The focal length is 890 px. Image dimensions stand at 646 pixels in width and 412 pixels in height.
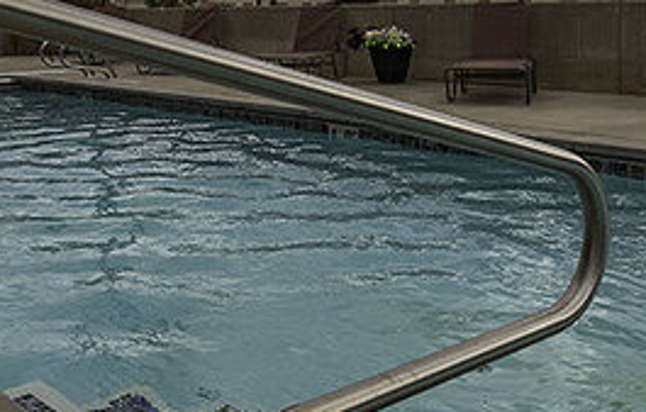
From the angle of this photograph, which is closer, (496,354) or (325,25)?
(496,354)

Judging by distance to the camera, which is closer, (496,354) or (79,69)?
(496,354)

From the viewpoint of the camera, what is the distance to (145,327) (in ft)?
13.2

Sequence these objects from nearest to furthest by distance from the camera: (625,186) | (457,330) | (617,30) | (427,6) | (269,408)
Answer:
(269,408) < (457,330) < (625,186) < (617,30) < (427,6)

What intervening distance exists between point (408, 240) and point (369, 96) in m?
4.16

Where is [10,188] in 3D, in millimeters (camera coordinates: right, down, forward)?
(-2388, -132, 6632)

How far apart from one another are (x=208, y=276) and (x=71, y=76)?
8635 millimetres

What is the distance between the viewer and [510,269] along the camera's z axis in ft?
16.1

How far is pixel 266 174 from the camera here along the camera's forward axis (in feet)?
24.0

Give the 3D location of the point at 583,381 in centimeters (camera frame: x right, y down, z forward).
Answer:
(98, 66, 354)

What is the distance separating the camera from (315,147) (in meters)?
8.34

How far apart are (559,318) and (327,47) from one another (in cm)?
1081

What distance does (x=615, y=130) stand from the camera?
24.9 feet

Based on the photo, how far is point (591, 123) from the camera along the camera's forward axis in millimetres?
8062

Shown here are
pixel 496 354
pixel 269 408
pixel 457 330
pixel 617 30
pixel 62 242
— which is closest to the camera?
pixel 496 354

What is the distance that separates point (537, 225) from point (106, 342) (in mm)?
3010

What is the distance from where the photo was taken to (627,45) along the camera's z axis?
33.9ft

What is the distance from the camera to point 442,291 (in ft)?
15.0

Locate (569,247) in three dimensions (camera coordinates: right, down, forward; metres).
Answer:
(1.39, 0.22, 5.24)

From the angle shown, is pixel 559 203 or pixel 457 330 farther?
pixel 559 203

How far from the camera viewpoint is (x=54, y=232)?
5487mm

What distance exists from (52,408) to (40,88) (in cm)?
995

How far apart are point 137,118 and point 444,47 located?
4420mm
